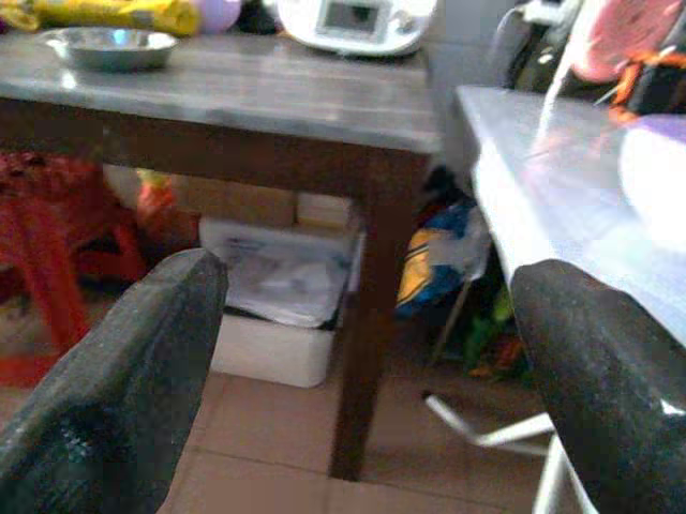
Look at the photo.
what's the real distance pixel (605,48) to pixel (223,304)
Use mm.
~710 mm.
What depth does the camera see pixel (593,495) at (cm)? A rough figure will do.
~7 cm.
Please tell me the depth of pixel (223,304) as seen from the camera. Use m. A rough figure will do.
~0.10 m.
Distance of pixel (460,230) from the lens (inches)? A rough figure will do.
~33 in.
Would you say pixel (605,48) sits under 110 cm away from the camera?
Yes.
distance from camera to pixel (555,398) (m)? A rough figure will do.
~0.08 m.
